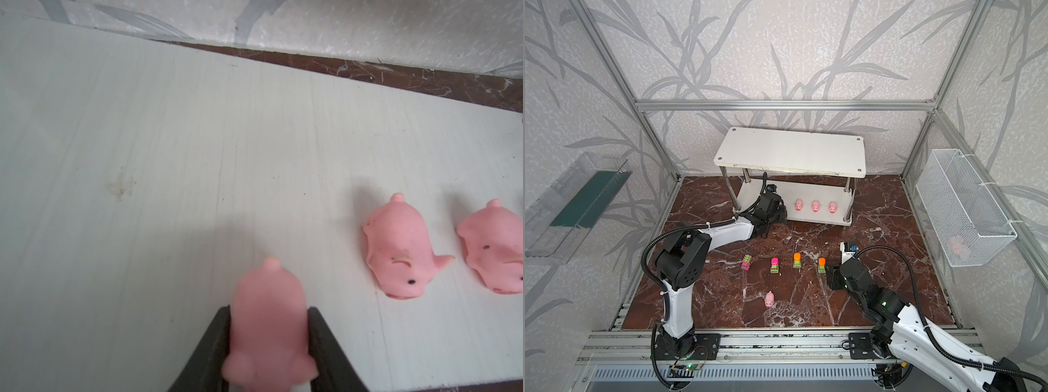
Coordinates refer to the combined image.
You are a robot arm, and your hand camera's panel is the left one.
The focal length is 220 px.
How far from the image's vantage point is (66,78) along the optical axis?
137 mm

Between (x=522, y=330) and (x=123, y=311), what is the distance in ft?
0.706

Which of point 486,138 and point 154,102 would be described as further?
point 486,138

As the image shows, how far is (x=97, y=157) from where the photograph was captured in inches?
4.78

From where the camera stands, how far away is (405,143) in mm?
166

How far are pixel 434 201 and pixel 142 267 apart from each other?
0.183 metres

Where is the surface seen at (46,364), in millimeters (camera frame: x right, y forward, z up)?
(-81, 87, -59)

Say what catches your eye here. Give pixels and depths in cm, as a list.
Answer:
- pink pig (267, 325): 7.7 cm

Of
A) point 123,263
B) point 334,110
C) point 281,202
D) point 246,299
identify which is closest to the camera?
point 246,299

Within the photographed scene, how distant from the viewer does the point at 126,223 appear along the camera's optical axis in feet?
0.364

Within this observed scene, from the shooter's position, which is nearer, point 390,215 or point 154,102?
point 390,215

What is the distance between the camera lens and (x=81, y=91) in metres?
0.136

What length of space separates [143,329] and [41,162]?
0.094m

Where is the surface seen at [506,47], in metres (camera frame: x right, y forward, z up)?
(0.422, 0.357, 0.239)

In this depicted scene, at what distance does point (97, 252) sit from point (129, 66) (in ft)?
0.374

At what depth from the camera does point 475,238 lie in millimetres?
127

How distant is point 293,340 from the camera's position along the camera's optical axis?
0.076 meters

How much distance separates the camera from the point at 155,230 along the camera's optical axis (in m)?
0.112
